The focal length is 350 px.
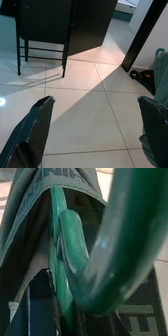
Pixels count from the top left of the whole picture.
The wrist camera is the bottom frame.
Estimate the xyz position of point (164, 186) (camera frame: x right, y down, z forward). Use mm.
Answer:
(13, -11, 59)

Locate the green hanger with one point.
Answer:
[146,179]

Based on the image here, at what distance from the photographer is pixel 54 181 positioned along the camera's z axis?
132 millimetres

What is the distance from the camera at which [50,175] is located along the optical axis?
0.449 feet

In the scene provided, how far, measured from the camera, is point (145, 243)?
64 millimetres

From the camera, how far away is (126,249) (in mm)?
65

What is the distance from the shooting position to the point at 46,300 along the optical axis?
3.15 inches

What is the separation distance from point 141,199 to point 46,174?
0.085m

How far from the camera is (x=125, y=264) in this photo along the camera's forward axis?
66 millimetres

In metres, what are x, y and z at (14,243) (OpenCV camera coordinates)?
(-0.028, -0.003, 0.136)

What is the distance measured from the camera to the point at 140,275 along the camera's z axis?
2.65 inches

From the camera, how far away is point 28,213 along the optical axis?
13.0cm

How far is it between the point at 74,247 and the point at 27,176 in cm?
8.4
